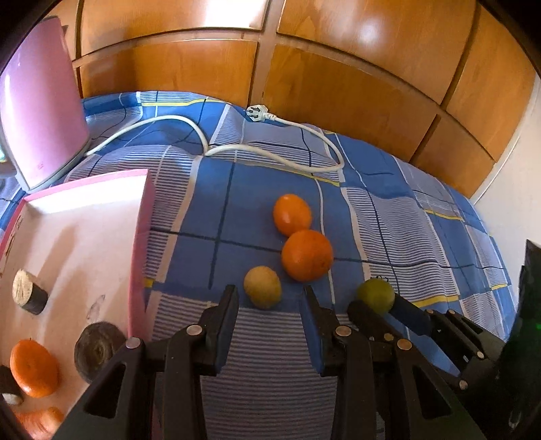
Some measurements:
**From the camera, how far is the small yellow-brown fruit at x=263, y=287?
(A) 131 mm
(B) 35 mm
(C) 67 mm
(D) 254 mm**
(A) 131 mm

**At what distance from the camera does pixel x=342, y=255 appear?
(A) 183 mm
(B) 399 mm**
(A) 183 mm

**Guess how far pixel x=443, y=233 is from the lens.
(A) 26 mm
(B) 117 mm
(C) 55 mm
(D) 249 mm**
(D) 249 mm

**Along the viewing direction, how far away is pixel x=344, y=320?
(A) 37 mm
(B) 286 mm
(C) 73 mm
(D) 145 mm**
(D) 145 mm

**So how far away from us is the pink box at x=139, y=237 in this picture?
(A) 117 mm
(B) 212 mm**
(A) 117 mm

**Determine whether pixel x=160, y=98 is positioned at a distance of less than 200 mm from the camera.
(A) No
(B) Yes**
(A) No

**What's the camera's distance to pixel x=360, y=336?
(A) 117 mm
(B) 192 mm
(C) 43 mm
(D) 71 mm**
(D) 71 mm

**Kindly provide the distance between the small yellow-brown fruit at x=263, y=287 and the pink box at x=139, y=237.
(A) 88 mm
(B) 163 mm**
(A) 88 mm

